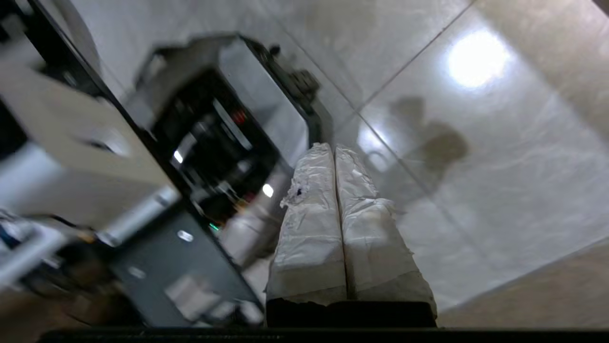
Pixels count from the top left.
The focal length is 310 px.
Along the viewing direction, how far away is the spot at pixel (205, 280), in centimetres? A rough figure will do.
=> 49 cm
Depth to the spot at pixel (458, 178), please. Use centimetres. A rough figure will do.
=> 74 cm
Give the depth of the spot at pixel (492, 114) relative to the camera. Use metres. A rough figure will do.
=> 0.68 m
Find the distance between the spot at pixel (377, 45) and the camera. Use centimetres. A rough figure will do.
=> 74 cm
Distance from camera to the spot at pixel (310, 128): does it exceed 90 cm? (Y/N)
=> N
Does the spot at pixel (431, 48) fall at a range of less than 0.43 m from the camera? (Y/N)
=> N
